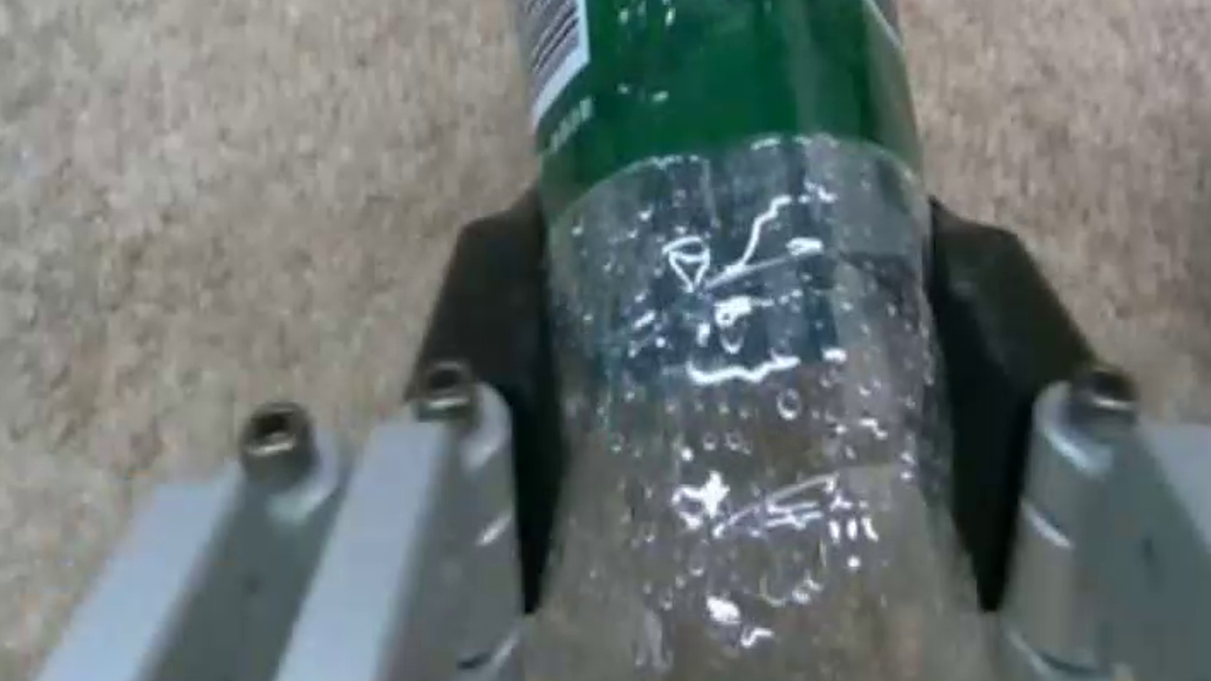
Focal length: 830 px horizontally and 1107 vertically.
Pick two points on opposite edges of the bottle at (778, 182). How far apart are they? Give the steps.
Physical span ≈ 4.6 cm
Edges: (542, 190), (918, 178)
Apparent span = √((918 − 542)² + (190 − 178)²) = 376 px
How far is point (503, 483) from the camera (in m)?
0.08
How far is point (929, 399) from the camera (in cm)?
9.4
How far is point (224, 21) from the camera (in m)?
0.16
